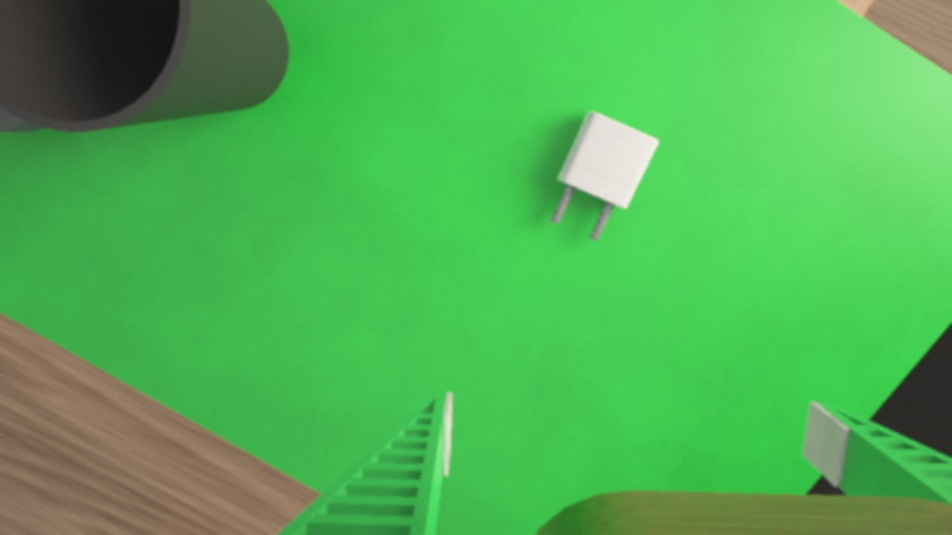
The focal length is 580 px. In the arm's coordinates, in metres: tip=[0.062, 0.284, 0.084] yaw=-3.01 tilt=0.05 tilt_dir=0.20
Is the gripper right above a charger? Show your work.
Charger: at (604, 165)
Where the gripper would land: (582, 311)
Offset right in the image ~ 0.004 m
Offset up in the image ~ 0.068 m
Image right, in the arm's axes = (cos(yaw), sin(yaw)) = (cos(-3.01), sin(-3.01)) = (-0.991, -0.131)
Image up, in the arm's axes = (-sin(yaw), cos(yaw)) = (0.131, -0.991)
Move = offset right * image right + offset up * image up = 0.004 * (-0.991, -0.131) + 0.068 * (0.131, -0.991) = (0.005, -0.068) m
Target = tip + move = (0.062, 0.284) + (0.005, -0.068) = (0.067, 0.216) m
Distance to move = sqrt(0.005**2 + (-0.068)**2) = 0.068 m
Lined up (within 0.02 m)? 0.068 >= 0.02, so no
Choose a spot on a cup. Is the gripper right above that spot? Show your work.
Cup: at (128, 52)
Where the gripper would land: (582, 311)
Offset right in the image ~ -0.187 m
Offset up in the image ~ 0.109 m
Image right, in the arm's axes = (cos(yaw), sin(yaw)) = (cos(-3.01), sin(-3.01)) = (-0.991, -0.131)
Image up, in the arm's axes = (-sin(yaw), cos(yaw)) = (0.131, -0.991)
Move = offset right * image right + offset up * image up = -0.187 * (-0.991, -0.131) + 0.109 * (0.131, -0.991) = (0.200, -0.084) m
Target = tip + move = (0.062, 0.284) + (0.200, -0.084) = (0.262, 0.200) m
Distance to move = sqrt(0.200**2 + (-0.084)**2) = 0.217 m
Lined up (within 0.02 m)? 0.217 >= 0.02, so no
